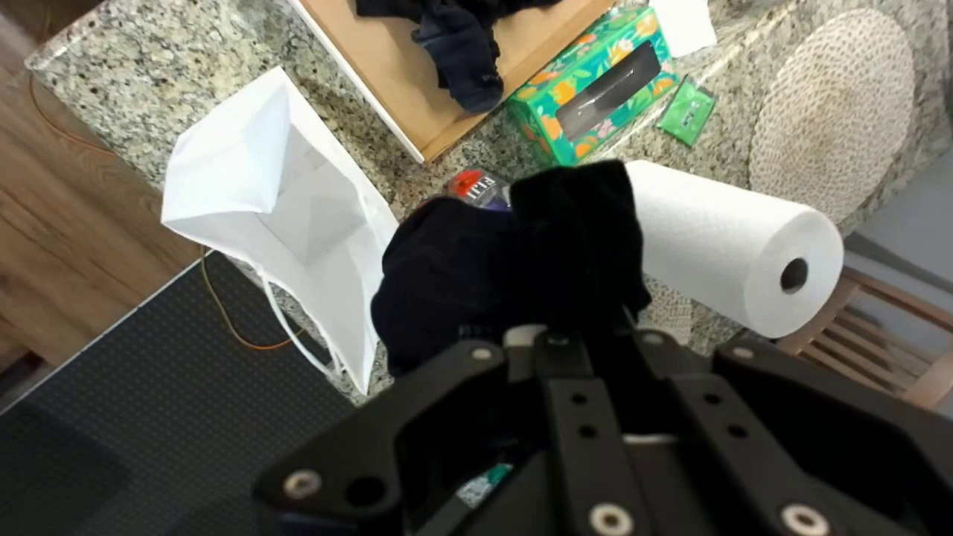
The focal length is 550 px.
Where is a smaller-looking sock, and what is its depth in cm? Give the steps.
Location: (451, 38)
Edges: (438, 70), (489, 39)
Span in pixels = √((489 − 438)² + (70 − 39)²) = 60 px
True span ≈ 7.6 cm
Distance from the camera = focal length × true span ÷ span in pixels = 550 × 7.6 ÷ 60 = 69.7 cm
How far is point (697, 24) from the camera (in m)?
0.86
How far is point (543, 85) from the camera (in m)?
0.74
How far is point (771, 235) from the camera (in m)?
0.55
